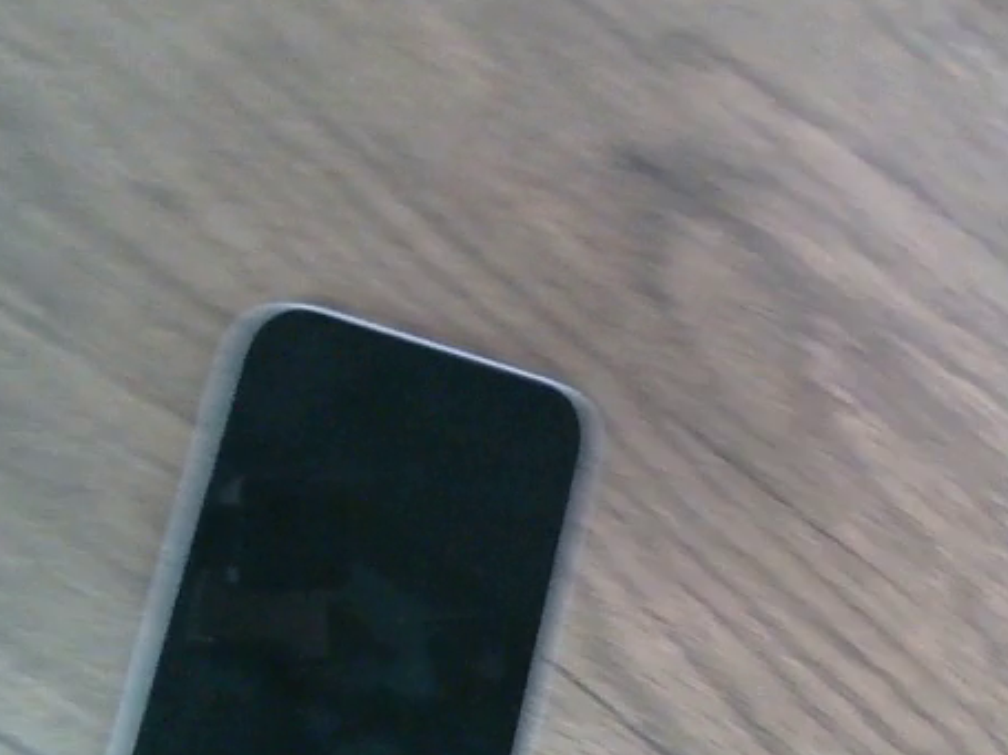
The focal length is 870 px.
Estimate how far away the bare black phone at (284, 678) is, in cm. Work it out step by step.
Real size ≈ 7.2 cm
Edge pixels: (138, 643), (517, 734)
Apparent size = √((517 − 138)² + (734 − 643)²) = 390 px
Distance = focal length × real size ÷ apparent size = 870 × 7.2 ÷ 390 = 16.1 cm
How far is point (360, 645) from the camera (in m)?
0.161
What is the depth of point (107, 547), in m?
0.154
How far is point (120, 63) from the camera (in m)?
0.156
